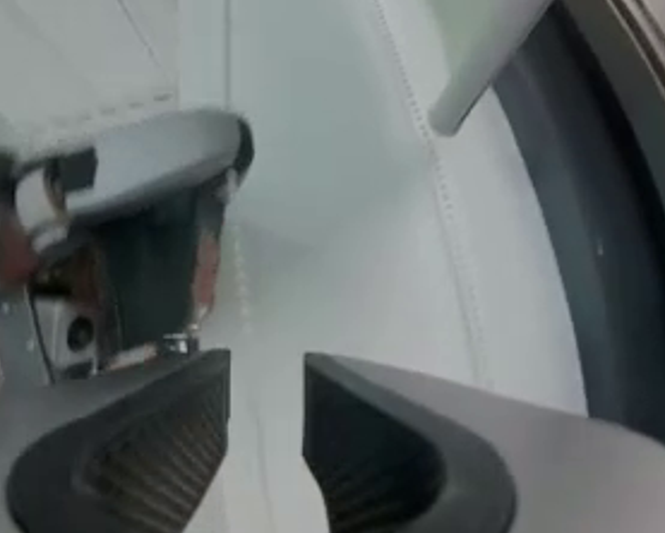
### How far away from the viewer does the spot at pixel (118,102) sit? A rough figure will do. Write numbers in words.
two thousand two hundred eighty-nine millimetres

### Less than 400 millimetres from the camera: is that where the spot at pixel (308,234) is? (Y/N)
Y

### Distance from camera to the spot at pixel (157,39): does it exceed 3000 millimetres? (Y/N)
N

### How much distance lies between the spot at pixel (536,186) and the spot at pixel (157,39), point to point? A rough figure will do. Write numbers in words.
two thousand three hundred eighty-two millimetres

